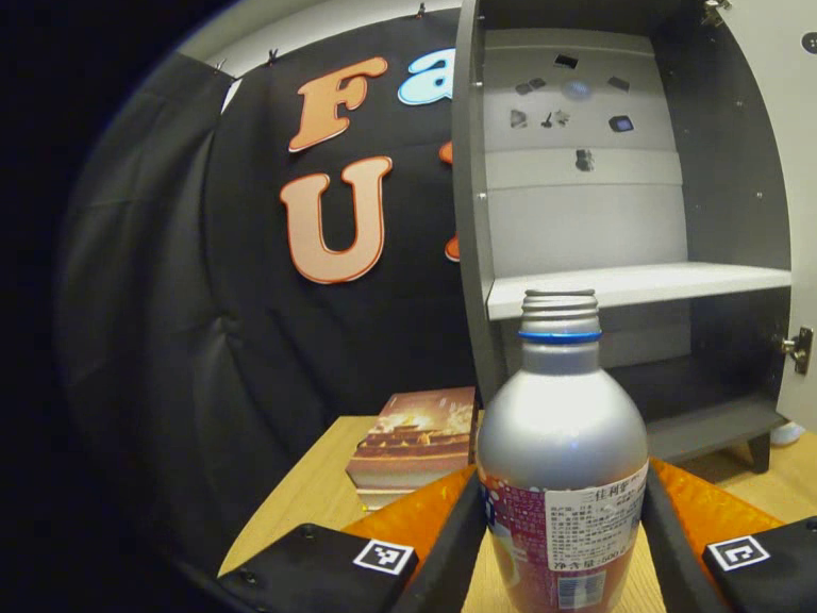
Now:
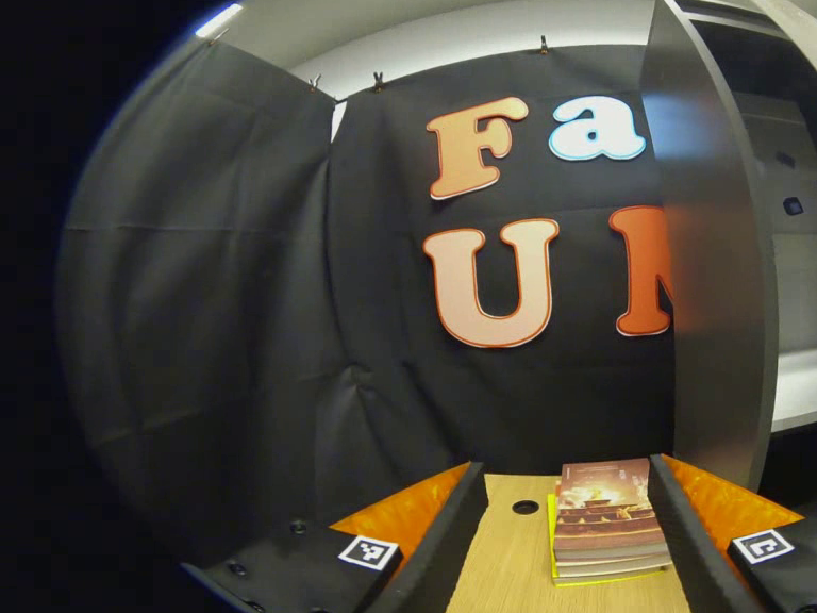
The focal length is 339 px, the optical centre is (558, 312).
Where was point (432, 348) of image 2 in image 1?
[290, 291]
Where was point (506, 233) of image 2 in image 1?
[347, 173]
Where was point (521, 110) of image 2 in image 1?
[381, 67]
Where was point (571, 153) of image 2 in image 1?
[416, 99]
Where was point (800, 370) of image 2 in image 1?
[595, 274]
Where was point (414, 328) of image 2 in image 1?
[275, 274]
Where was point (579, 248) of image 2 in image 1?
[409, 180]
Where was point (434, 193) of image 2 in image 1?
[292, 146]
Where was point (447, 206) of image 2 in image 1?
[301, 157]
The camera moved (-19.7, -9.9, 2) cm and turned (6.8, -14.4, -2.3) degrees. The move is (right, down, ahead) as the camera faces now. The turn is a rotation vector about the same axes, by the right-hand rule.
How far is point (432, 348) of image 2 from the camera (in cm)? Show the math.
In image 1: (290, 291)
Lens distortion: too large to triangulate
Estimated depth ≈ 82.2 cm
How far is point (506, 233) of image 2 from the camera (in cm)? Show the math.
In image 1: (347, 173)
Lens distortion: too large to triangulate
Estimated depth ≈ 78.5 cm
